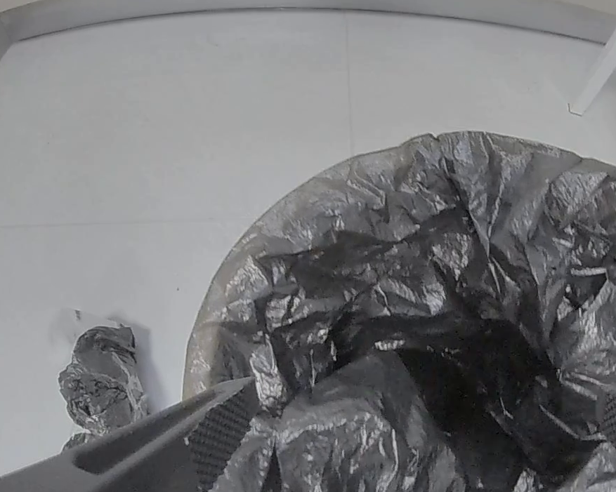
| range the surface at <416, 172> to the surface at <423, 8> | 63.7 cm |
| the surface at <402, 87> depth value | 53.6 cm |
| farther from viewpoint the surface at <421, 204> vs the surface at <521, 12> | The surface at <521, 12> |
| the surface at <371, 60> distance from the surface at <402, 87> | 8.3 cm |
